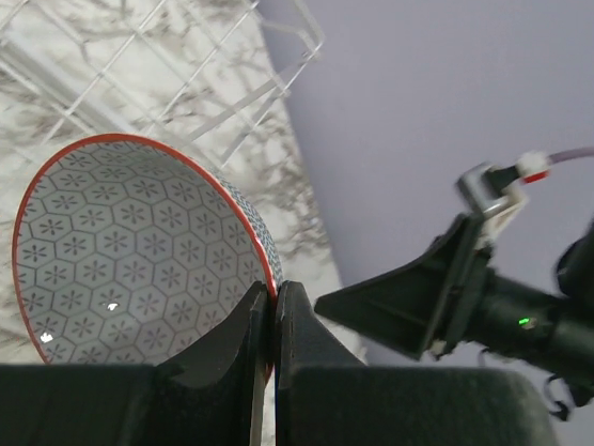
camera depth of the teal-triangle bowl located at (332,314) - Teal-triangle bowl not found
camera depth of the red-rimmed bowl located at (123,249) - 17.4 cm
